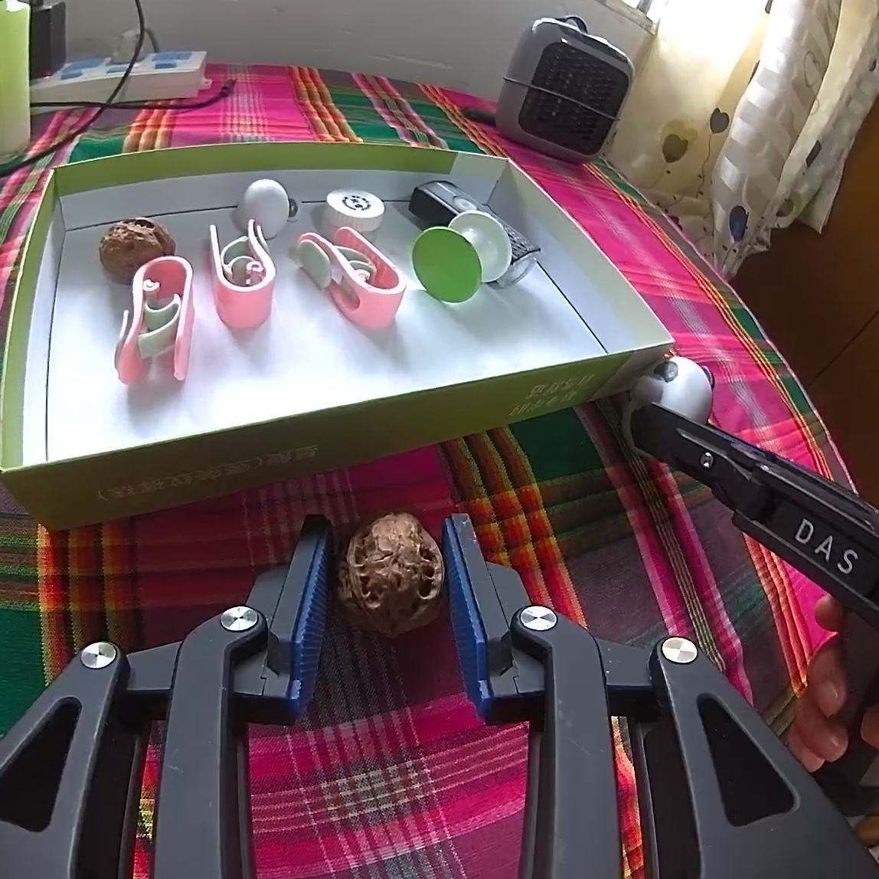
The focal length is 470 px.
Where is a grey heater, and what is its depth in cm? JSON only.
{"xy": [565, 88], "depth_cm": 32.6}
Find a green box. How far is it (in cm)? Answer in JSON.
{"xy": [263, 455], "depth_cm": 11.6}
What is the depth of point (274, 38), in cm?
41.1
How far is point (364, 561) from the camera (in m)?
0.106
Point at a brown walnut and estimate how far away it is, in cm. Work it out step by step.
Pixel: (391, 572)
Endpoints: (342, 607), (439, 549)
Apparent size = √((439 - 342)² + (607 - 549)²) = 113 px
True size ≈ 2.7 cm
Depth = focal length × true size / apparent size = 470 × 2.7 / 113 = 11.2 cm
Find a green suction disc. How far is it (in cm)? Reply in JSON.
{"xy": [446, 264], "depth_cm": 18.7}
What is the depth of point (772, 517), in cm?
9.4
